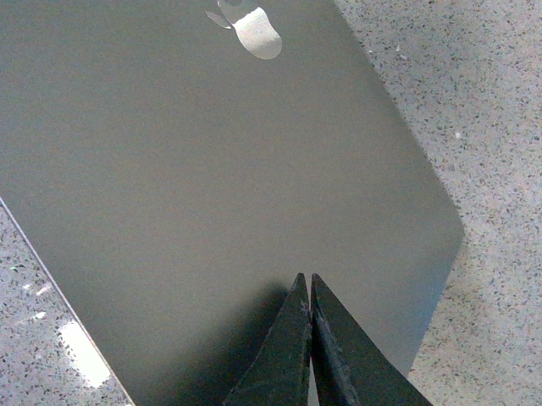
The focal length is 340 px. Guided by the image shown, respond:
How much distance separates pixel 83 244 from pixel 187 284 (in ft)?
0.09

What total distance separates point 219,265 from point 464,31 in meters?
0.25

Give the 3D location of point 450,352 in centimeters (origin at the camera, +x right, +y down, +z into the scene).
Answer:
(12.5, 10.1, 23.3)

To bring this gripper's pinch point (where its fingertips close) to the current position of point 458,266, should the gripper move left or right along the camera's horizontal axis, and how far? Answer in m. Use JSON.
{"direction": "right", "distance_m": 0.123}

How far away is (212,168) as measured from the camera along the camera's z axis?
9.7 cm

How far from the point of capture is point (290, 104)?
0.412 feet

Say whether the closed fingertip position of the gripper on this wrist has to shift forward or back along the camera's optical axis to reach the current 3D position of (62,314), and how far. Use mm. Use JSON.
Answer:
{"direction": "forward", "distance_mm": 104}

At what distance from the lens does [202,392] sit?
0.08 m

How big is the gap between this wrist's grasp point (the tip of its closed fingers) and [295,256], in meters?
0.01

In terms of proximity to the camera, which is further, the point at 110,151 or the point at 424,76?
the point at 424,76

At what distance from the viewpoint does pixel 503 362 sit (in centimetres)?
23.7

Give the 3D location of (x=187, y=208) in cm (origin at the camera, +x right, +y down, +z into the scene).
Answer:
(-2.2, 0.0, 9.0)

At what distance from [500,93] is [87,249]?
279mm

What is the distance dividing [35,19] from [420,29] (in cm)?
23.7

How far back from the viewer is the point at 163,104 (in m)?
0.09

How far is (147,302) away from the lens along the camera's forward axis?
0.08 m

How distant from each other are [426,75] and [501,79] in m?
0.06

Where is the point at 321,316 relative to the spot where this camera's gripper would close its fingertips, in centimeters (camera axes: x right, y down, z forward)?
(0.4, 0.3, -2.2)

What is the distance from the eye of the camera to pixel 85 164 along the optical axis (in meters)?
0.08

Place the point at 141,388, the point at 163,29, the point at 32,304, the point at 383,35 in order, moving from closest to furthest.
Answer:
the point at 141,388 → the point at 163,29 → the point at 32,304 → the point at 383,35

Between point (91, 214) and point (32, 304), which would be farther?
point (32, 304)

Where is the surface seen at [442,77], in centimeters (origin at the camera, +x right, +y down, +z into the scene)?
(12.0, -9.2, 23.5)

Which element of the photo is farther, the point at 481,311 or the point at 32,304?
the point at 481,311

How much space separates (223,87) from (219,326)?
7.2 cm

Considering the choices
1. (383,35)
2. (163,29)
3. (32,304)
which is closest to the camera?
(163,29)

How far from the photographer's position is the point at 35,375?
0.20 meters

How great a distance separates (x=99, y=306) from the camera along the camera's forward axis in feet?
0.24
